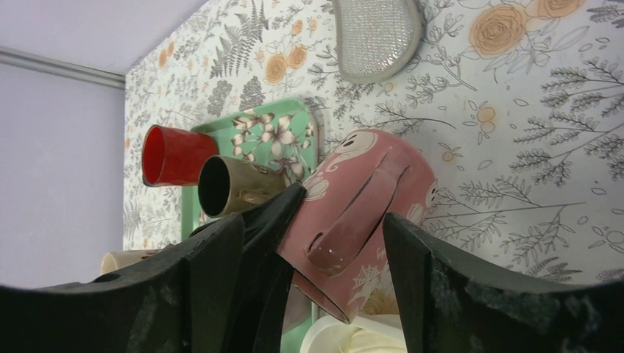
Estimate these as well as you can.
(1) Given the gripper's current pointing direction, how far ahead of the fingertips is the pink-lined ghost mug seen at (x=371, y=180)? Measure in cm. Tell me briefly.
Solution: That'd be 4.1 centimeters.
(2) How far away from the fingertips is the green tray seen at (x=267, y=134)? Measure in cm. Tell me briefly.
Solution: Around 28.6 centimeters to the green tray.
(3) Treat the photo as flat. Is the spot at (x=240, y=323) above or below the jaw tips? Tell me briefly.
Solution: The spot at (x=240, y=323) appears below the jaw tips in the photo.
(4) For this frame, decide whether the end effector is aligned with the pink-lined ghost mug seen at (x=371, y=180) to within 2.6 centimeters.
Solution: no
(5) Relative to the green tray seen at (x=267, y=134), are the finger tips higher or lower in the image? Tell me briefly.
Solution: The finger tips are lower in the image.
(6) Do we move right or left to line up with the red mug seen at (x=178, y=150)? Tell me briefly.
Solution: Left, judging by the image.
